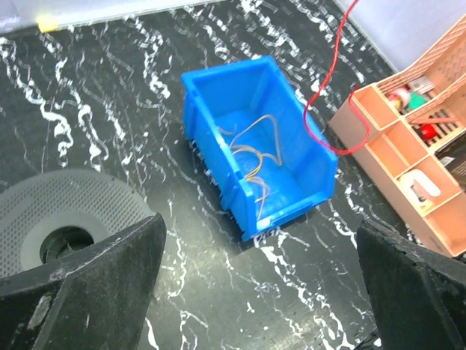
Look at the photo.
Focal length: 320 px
(1) Shifting the gripper to the camera's right: is that moving closer to the grey perforated plastic spool?
Solution: no
(2) If a rail moved the gripper sideways until it reached the grey perforated plastic spool, would it carry the gripper left or right in the camera image?
Solution: left
